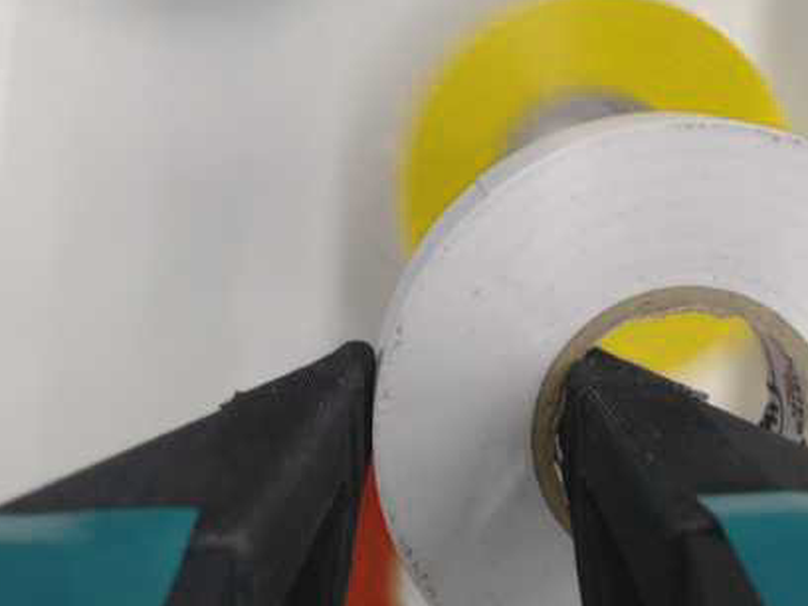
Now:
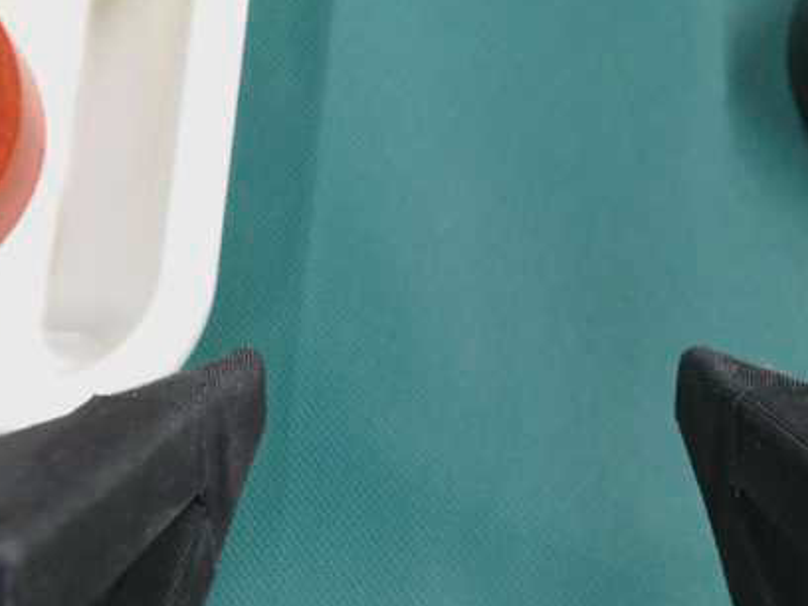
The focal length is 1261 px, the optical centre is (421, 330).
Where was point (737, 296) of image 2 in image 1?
out of view
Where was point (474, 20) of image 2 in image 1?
out of view
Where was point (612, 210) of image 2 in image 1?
out of view
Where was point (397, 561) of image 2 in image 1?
out of view
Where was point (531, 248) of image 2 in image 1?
out of view
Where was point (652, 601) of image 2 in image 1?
out of view
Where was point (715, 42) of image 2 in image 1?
out of view
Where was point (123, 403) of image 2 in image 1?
on the gripper
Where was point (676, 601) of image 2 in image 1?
out of view
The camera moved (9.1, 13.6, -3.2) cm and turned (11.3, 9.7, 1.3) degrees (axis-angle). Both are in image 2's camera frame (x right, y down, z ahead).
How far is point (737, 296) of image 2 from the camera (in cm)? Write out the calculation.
Match in image 1: out of view, so can't triangulate
Depth ≈ 27.1 cm
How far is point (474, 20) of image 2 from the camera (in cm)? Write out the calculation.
Match in image 1: out of view, so can't triangulate
Depth ≈ 28.3 cm
